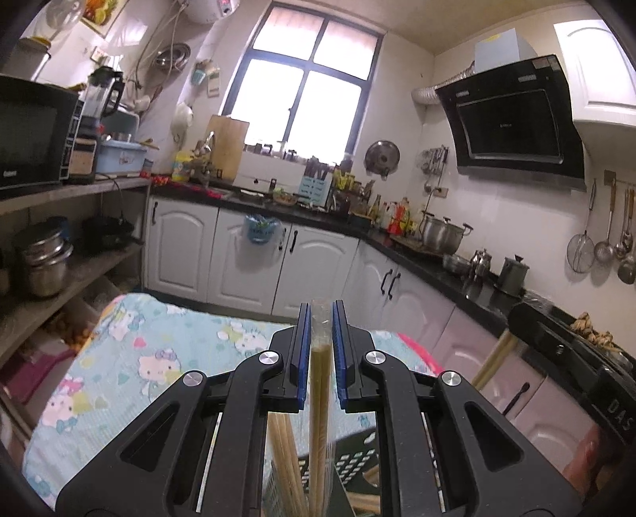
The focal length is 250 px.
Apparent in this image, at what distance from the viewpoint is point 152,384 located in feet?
0.914

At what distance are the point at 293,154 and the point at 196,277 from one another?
45.53 inches

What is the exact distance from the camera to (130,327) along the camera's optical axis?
36.2cm

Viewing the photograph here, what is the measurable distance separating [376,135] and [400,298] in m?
1.457

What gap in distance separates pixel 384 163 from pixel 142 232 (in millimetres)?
1796

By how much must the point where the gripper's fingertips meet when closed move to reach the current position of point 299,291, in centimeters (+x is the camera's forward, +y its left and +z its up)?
(134.0, 10.5, -19.1)

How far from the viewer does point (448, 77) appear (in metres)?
1.511

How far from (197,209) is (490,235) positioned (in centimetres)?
160.9

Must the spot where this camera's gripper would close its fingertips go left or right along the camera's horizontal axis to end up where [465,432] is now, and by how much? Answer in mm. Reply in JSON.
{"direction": "right", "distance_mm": 38}

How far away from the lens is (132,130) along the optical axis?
2.988 ft

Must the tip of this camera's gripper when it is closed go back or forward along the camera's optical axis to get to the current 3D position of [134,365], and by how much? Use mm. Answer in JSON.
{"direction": "forward", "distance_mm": 164}

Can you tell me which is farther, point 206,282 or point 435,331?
point 206,282

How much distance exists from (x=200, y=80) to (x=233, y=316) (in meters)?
1.664

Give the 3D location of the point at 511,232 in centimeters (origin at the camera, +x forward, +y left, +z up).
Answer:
(96.9, -100.3, 11.0)

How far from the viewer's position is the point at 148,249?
117.5cm

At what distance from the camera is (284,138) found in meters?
1.795

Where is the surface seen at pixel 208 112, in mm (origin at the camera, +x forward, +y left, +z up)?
(1496, 824, 1064)

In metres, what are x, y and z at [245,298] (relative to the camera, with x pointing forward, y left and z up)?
(1.422, 0.434, -0.269)

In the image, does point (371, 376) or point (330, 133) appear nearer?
point (371, 376)

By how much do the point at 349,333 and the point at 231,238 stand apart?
128.4cm

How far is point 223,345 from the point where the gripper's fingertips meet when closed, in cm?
38.9

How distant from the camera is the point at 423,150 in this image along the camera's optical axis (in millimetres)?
1792

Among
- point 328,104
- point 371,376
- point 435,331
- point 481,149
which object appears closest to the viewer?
point 371,376

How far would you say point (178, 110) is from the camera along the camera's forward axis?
1.227 m

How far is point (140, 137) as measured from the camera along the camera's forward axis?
3.772 ft

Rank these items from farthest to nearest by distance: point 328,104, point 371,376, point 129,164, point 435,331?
point 328,104 → point 129,164 → point 435,331 → point 371,376

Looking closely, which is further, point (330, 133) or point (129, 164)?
point (330, 133)
